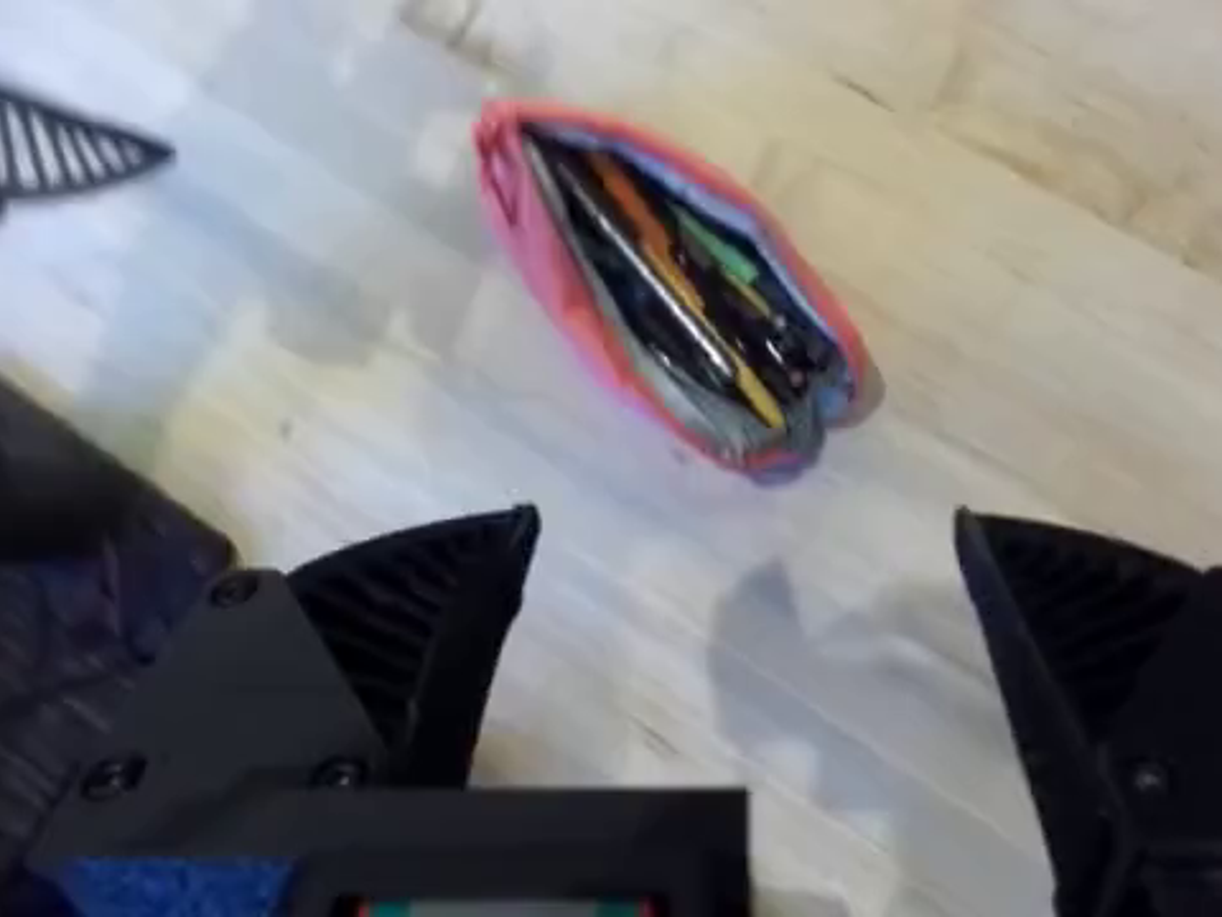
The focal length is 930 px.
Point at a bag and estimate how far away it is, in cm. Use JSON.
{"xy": [701, 317], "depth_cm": 43.8}
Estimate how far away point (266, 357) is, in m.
0.511
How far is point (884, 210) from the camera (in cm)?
47.7
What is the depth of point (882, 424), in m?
0.466
